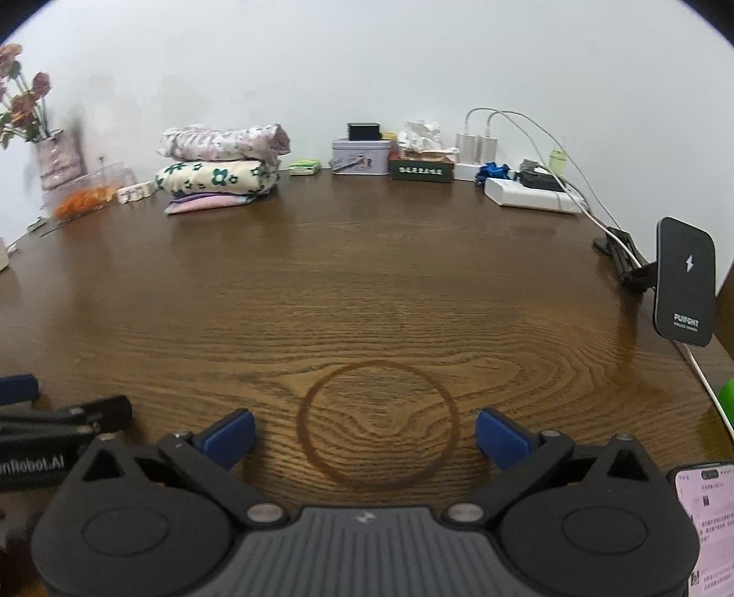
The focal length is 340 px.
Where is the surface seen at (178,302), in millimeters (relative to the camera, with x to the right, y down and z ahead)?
(-151, -22, 251)

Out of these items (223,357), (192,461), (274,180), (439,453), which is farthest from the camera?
(274,180)

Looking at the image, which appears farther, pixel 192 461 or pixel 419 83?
pixel 419 83

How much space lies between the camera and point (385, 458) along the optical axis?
0.142 meters

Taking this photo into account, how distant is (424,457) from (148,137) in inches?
32.62

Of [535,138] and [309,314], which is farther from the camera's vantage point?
[535,138]

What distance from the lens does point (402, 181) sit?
49.0cm

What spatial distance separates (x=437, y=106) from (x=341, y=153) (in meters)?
0.190

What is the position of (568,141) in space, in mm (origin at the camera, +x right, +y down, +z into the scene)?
(368, -335, 458)

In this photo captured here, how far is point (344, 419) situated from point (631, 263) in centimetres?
29.8

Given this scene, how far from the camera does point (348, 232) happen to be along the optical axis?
0.338 meters

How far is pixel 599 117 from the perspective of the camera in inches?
16.18

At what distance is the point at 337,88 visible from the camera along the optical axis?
50.2 centimetres

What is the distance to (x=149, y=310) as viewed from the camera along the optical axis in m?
0.245

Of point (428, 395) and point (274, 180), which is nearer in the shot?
point (428, 395)

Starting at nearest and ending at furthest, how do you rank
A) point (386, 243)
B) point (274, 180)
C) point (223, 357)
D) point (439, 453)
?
point (439, 453), point (223, 357), point (386, 243), point (274, 180)

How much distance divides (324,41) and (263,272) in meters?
0.502

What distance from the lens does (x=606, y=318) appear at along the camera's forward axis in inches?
8.39

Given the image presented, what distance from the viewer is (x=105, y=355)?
204mm

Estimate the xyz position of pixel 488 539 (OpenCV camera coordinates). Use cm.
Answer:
(2.1, 3.5, 4.7)

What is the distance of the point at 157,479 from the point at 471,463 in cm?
12.3

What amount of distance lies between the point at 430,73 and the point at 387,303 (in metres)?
0.479

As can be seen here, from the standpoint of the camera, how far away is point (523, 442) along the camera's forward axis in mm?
89
